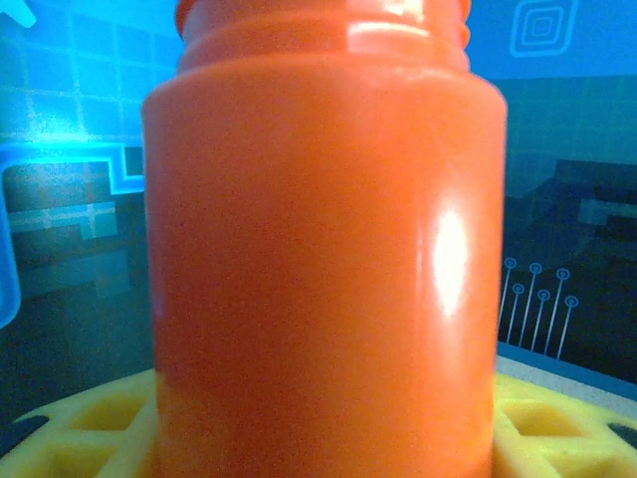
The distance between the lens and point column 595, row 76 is 0.504 m.
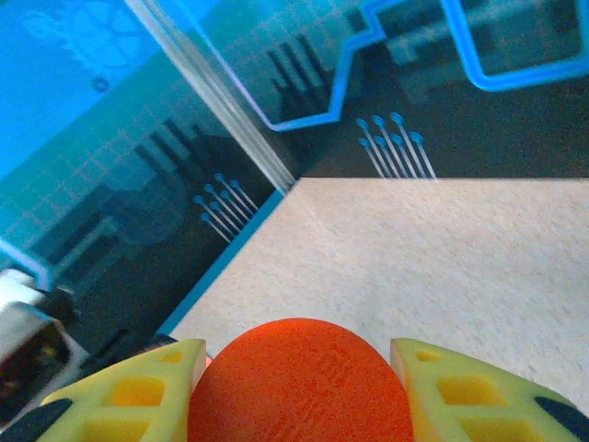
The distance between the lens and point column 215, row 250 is 0.869 m.
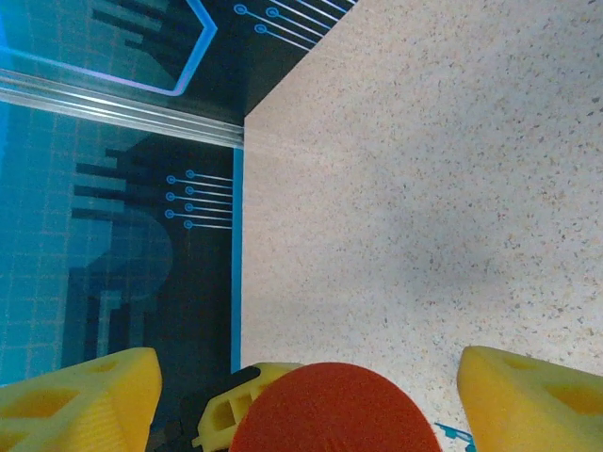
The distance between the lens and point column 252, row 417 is 0.087 m.
